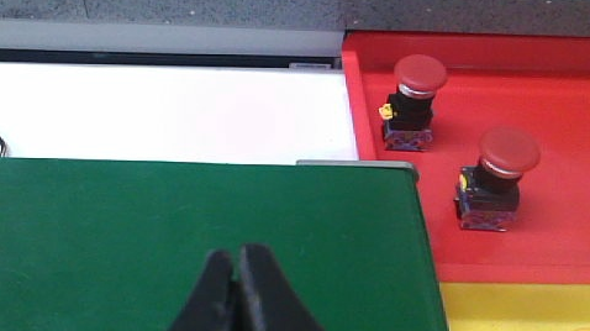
| TCP to the red-capped button at (509, 150) along tool axis (centimetres) | 26.4 |
